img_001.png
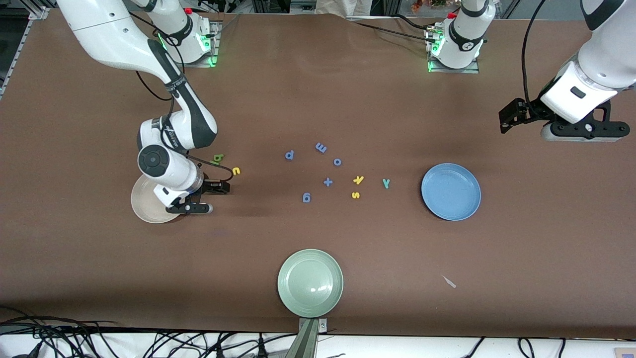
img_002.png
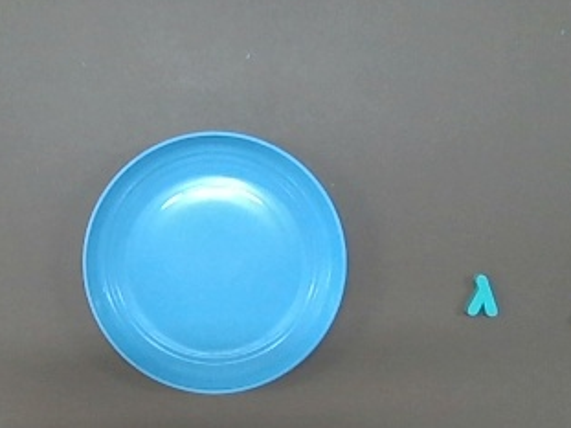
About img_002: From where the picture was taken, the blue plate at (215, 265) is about 548 millimetres away.
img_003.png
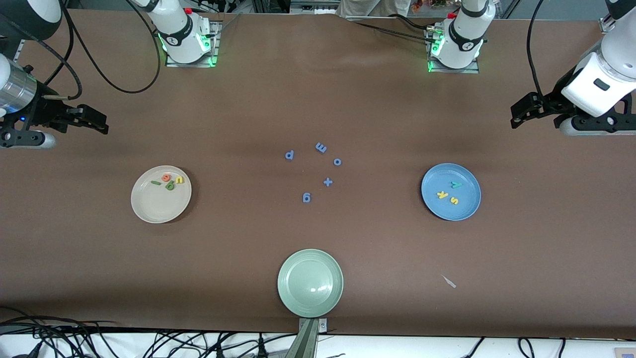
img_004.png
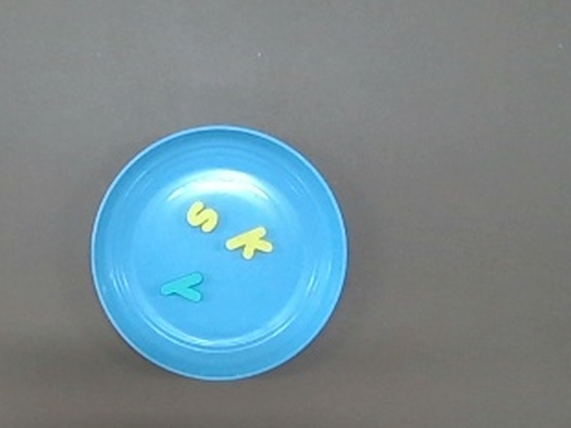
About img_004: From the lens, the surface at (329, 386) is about 589 millimetres away.
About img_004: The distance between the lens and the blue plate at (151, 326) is 556 millimetres.
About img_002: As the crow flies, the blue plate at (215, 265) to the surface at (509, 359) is 246 millimetres.
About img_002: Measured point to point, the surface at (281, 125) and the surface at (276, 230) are 80 millimetres apart.
